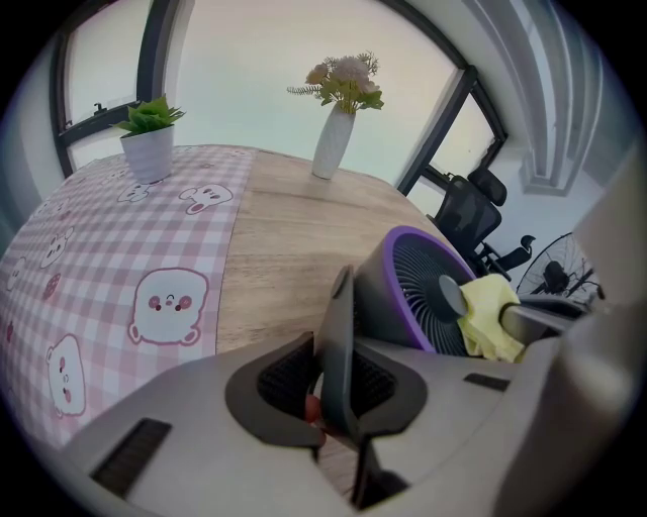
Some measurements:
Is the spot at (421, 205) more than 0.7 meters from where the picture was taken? yes
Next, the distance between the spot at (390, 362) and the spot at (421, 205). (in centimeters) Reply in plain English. In the real scene, the spot at (390, 362) and the spot at (421, 205) are separated by 160.1 centimeters, point to point.
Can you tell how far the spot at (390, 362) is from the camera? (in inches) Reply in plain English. The camera is separated from the spot at (390, 362) by 2.5 inches.
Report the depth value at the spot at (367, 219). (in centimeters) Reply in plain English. Along the camera's viewing axis, the spot at (367, 219) is 31.3 centimeters out.
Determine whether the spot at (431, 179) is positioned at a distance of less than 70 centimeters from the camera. no
